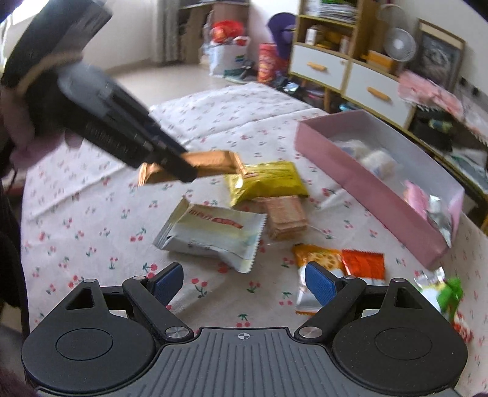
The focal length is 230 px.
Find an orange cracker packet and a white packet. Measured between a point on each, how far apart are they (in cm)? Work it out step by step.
Orange cracker packet: pixel (332, 263), depth ≈ 19.0 cm
White packet: pixel (213, 232), depth ≈ 19.3 cm
Offset in the image plane ≈ 10.9 cm
Depth offset = 19.3 - 19.0 = 0.3 cm
Total distance = √(offset in the image plane² + depth offset²) = √(10.9² + 0.3²) = 10.9 cm
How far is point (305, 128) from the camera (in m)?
0.288
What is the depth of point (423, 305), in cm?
5.9
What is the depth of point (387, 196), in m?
0.222
